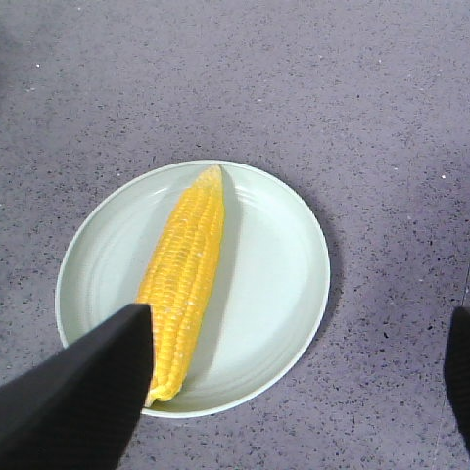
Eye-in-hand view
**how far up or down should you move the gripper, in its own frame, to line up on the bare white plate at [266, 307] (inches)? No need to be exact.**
down: 5 in

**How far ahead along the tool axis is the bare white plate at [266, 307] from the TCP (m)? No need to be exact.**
around 0.21 m

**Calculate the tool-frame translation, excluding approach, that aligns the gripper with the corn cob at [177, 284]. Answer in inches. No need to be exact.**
left: 3 in / down: 3 in

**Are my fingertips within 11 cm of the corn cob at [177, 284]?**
no

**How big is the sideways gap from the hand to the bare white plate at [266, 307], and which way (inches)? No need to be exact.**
left: 1 in

